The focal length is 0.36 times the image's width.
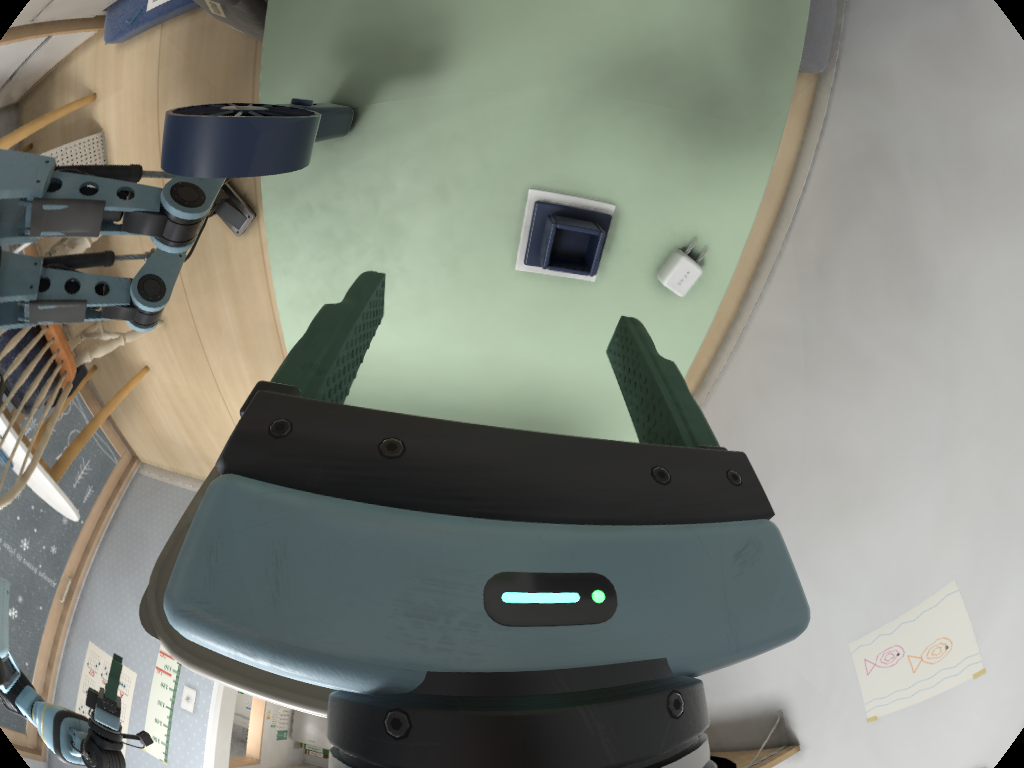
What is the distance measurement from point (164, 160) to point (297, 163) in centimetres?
8.1

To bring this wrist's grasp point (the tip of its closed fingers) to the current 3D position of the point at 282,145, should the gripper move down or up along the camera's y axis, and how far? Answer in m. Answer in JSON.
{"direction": "up", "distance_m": 0.094}

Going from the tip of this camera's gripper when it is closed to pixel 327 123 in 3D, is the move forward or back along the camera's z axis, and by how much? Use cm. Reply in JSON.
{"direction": "forward", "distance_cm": 7.0}

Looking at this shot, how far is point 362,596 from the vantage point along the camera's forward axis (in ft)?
0.128

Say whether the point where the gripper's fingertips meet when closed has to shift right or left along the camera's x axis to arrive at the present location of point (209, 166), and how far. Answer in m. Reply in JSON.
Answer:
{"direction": "left", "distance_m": 0.145}

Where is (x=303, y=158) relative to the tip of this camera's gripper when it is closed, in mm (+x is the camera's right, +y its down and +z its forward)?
(-115, -99, 11)

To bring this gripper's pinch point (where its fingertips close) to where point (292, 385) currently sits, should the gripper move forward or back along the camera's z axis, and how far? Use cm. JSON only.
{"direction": "back", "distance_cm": 7.0}

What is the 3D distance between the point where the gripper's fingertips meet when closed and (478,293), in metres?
0.264

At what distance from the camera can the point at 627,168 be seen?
313 millimetres

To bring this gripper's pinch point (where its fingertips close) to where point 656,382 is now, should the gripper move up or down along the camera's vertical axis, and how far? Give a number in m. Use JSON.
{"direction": "down", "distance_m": 0.029}

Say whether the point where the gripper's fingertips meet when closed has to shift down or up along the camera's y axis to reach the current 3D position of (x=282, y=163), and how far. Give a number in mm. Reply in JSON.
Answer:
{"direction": "up", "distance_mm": 88}

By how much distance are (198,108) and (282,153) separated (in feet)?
0.256

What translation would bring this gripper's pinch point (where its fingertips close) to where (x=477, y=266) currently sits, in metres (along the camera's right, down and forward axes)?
(-0.033, -0.096, 0.231)

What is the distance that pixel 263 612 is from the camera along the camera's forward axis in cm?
3.3

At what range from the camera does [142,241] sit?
74.1cm

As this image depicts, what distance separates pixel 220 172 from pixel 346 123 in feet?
0.614

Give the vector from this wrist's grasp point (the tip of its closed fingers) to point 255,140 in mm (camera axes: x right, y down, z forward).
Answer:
(-122, -90, -26)

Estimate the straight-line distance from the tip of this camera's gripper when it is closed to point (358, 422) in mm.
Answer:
98

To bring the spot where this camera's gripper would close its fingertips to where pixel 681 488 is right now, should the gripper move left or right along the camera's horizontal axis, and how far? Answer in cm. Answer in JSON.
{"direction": "right", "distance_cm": 3.7}

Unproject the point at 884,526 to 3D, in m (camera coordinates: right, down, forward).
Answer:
(0.770, 0.295, 0.448)
